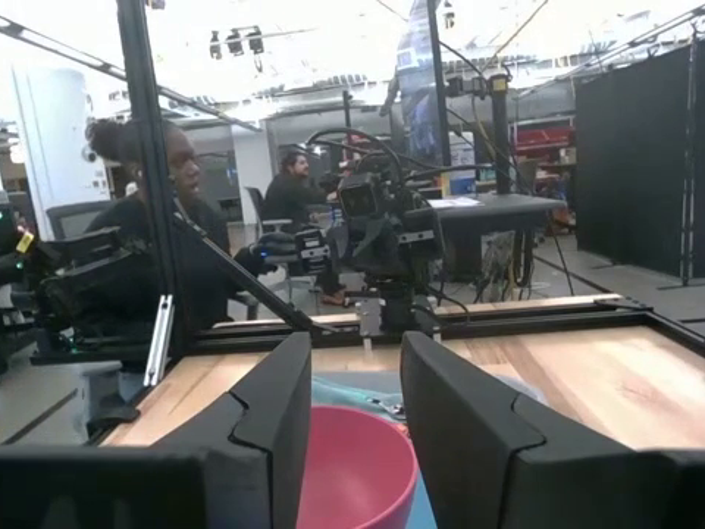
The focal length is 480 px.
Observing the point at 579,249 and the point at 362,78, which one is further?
the point at 579,249

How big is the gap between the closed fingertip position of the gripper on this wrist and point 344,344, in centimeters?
67.1

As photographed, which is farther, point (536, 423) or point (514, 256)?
point (514, 256)

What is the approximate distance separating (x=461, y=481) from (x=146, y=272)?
81.7cm

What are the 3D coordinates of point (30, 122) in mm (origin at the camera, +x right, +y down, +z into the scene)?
(-2596, -1144, 3606)

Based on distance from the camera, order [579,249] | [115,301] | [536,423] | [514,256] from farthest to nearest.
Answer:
[579,249], [514,256], [115,301], [536,423]

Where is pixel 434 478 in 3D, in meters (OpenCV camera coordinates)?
(0.014, 0.038, 0.086)

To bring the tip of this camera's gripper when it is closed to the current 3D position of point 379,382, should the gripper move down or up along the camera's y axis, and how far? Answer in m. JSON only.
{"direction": "down", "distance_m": 0.129}

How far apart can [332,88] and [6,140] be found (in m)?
3.208

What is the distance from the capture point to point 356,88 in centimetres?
460.0

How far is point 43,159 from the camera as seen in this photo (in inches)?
145.26

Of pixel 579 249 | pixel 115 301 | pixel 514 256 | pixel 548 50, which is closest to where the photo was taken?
pixel 115 301

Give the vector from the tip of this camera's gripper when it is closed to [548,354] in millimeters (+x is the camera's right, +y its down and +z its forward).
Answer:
(267, 105, 569)

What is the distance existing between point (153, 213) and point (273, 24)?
4.304 meters

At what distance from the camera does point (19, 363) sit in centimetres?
323.7

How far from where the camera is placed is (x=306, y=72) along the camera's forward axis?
14.975 feet

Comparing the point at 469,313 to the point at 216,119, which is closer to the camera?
the point at 469,313

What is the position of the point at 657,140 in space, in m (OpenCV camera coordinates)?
(2.360, -0.966, 3.922)

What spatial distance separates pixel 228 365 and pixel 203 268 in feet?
0.616

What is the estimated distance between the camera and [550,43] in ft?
14.808

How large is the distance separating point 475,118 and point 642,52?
11.524ft

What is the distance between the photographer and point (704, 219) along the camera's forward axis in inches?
147.54

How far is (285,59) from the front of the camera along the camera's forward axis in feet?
14.872

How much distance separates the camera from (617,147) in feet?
14.133

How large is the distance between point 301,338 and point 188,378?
2.129ft

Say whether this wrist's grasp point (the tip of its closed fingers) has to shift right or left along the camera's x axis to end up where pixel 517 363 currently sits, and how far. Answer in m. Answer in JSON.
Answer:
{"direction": "right", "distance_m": 0.219}

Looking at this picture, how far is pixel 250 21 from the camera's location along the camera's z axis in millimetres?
4413
